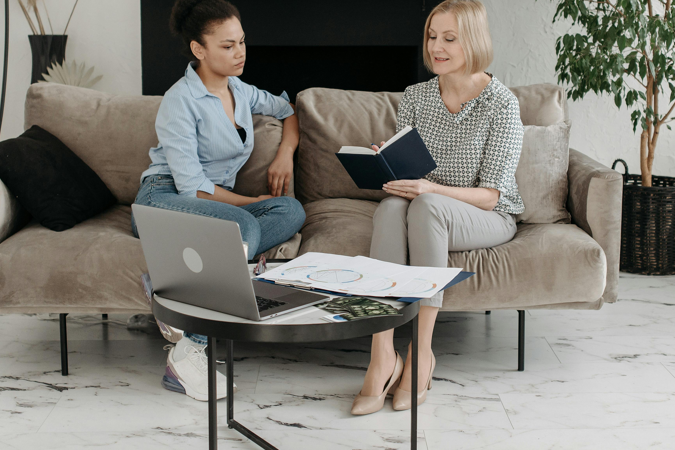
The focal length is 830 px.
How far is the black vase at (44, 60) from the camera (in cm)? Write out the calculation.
Endpoints: (36, 34), (36, 82)
Actual size ≈ 22.4 cm
Apparent size = 82 - 34 = 48 px
Depth = focal length × actual size / apparent size = 830 × 22.4 / 48 = 387.3 cm
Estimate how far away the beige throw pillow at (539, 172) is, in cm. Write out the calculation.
Endpoints: (542, 125), (543, 223)
Actual size ≈ 30.4 cm
Apparent size = √((543 - 542)² + (223 - 125)²) = 98 px
Depth = focal length × actual size / apparent size = 830 × 30.4 / 98 = 257.5 cm
